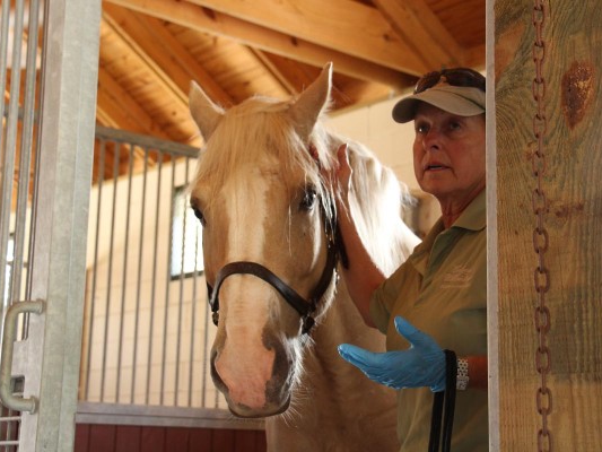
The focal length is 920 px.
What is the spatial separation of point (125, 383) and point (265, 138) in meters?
5.11

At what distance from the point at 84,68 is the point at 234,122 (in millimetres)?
515

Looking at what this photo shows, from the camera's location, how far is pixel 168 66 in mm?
6049

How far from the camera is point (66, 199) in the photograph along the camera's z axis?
1.58m

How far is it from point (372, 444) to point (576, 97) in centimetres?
134

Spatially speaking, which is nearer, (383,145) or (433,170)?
(433,170)

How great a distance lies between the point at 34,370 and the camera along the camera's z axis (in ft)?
4.96

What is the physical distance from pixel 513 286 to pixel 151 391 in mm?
5720

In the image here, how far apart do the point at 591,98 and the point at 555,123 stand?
2.1 inches

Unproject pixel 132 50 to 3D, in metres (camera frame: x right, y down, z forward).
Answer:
(-1.13, -1.18, 6.18)

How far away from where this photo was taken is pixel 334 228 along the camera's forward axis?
216 cm

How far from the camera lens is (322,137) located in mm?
2189

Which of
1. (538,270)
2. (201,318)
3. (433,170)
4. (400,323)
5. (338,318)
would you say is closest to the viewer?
(538,270)

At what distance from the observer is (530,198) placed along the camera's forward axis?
3.54 ft

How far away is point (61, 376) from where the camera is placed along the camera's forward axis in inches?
59.7

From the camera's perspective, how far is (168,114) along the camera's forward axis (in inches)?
264

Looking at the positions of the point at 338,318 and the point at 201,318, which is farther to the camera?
the point at 201,318

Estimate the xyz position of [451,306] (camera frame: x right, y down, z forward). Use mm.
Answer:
(269, 145, 1639)

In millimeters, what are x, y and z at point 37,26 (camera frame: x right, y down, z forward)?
(-519, -393, 1809)

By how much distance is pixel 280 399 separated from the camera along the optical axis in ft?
6.00

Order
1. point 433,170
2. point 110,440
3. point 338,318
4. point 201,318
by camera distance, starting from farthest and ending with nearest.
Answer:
1. point 201,318
2. point 110,440
3. point 338,318
4. point 433,170

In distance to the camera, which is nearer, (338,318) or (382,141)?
(338,318)

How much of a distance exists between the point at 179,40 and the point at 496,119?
16.7 feet
